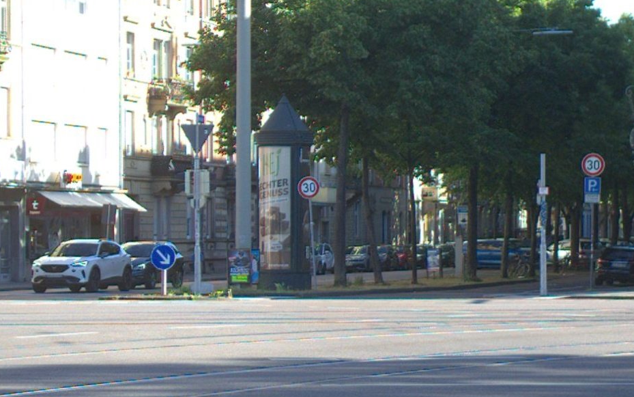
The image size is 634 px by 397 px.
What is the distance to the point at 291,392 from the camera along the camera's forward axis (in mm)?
19441

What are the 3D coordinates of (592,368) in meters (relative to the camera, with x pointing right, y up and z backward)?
(2.64, -1.63, -22.55)

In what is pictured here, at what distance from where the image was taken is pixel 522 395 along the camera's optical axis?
63.4 feet

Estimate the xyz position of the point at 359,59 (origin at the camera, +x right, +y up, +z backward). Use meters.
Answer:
(1.23, 3.98, -67.86)

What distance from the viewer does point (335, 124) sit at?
73395mm

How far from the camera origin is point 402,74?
228 ft

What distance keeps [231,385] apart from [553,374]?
336 cm

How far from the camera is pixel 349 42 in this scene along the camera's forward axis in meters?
66.2

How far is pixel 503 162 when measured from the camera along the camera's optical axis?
79832 mm

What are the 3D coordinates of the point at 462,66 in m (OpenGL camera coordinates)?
(4.27, 3.84, -69.15)

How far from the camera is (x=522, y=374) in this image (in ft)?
71.7

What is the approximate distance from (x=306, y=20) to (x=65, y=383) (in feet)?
155

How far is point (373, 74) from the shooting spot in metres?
68.7

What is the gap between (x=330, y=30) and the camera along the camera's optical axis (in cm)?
6768
